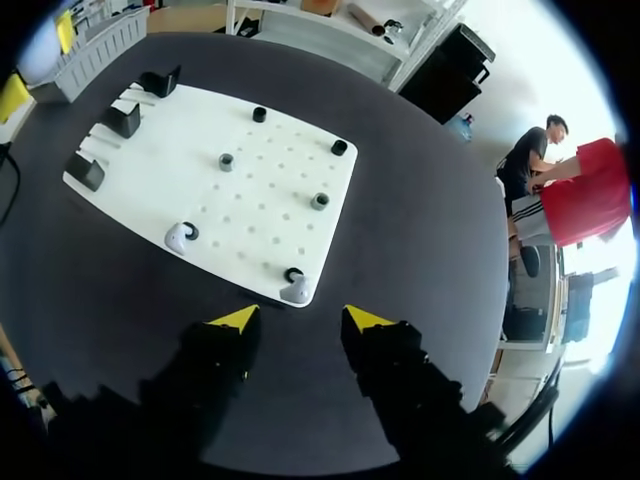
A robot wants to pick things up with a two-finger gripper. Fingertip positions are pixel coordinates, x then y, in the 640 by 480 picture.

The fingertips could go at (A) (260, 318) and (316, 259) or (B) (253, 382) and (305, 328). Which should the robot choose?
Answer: A

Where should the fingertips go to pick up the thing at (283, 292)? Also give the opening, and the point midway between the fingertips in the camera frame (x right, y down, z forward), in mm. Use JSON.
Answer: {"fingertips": [[254, 321], [324, 260]], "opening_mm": 67, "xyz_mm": [-11, 40, 143]}

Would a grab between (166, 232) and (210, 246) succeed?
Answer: Yes

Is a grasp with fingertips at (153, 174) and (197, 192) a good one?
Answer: No

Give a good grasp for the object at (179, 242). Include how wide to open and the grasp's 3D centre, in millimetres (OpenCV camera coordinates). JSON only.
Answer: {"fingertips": [[162, 226], [215, 254]], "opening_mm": 46, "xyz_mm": [-83, 5, 129]}

